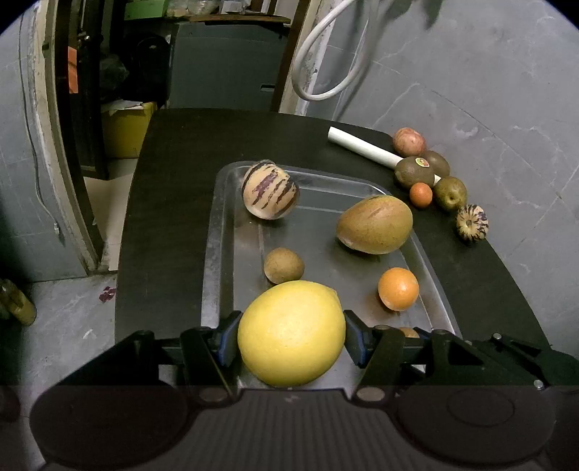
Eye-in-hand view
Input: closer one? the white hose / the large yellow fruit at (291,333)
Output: The large yellow fruit
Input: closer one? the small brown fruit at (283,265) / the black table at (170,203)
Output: The small brown fruit
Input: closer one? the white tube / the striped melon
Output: The striped melon
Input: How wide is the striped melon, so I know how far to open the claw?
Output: 4.8 cm
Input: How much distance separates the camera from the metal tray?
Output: 20.1 cm
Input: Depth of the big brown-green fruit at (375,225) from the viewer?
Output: 21.2 cm
